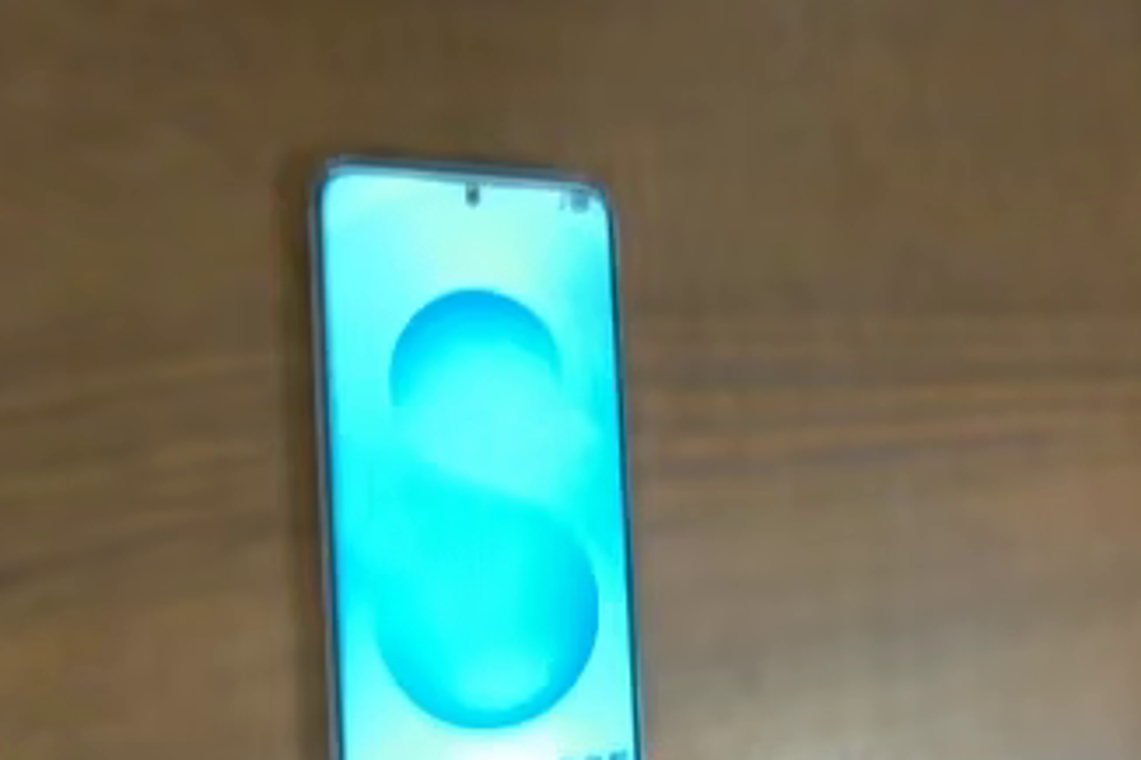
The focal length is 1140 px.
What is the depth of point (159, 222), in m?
0.225
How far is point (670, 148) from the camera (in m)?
0.278
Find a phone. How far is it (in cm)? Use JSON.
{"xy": [467, 285], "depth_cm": 24.5}
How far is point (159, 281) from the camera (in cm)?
22.4
